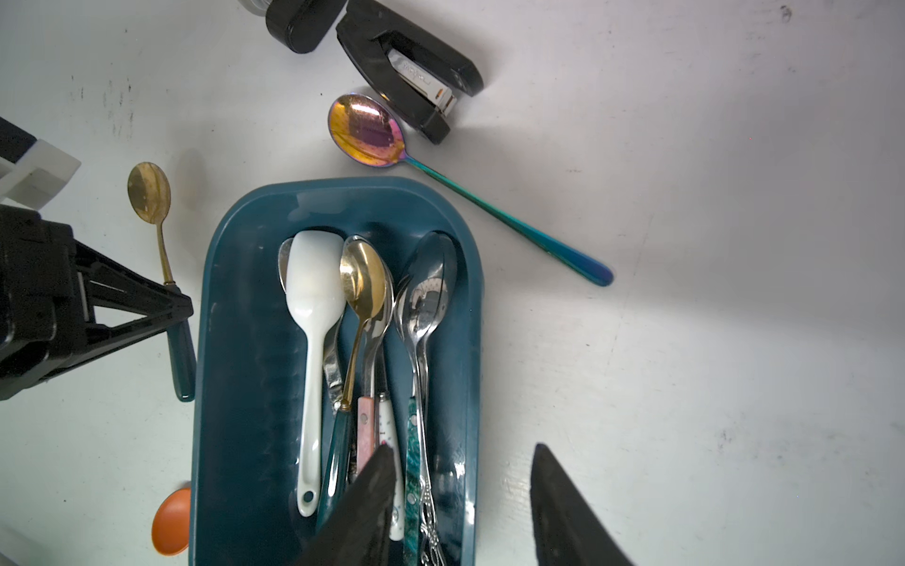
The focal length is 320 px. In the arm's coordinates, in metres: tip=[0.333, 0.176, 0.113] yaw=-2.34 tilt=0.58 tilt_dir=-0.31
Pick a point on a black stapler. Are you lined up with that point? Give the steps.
Black stapler: at (372, 30)
Spot straight below the gripper: (499, 378)
Error right in the image ≈ -0.077 m
Error up in the image ≈ 0.203 m
Image right, in the arm's axes = (cos(yaw), sin(yaw)) = (cos(-2.34), sin(-2.34)) = (-0.696, -0.718)
Image up, in the arm's axes = (-sin(yaw), cos(yaw)) = (0.718, -0.696)
Move = error right × image right + error up × image up = -0.077 × (-0.696, -0.718) + 0.203 × (0.718, -0.696) = (0.199, -0.086) m
Target = tip + move = (0.333, 0.176) + (0.199, -0.086) = (0.532, 0.090) m
Distance to move = √(0.199² + (-0.086)²) = 0.217 m
Lined up (within 0.02 m)? 0.217 ≥ 0.02, so no
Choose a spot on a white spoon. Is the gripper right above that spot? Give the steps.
White spoon: at (316, 299)
Spot straight below the gripper: (499, 378)
Error right in the image ≈ -0.118 m
Error up in the image ≈ 0.044 m
Image right, in the arm's axes = (cos(yaw), sin(yaw)) = (cos(-2.34), sin(-2.34)) = (-0.696, -0.718)
Image up, in the arm's axes = (-sin(yaw), cos(yaw)) = (0.718, -0.696)
Move = error right × image right + error up × image up = -0.118 × (-0.696, -0.718) + 0.044 × (0.718, -0.696) = (0.114, 0.054) m
Target = tip + move = (0.333, 0.176) + (0.114, 0.054) = (0.447, 0.230) m
Distance to move = √(0.114² + 0.054²) = 0.126 m
Lined up (within 0.02 m)? 0.126 ≥ 0.02, so no
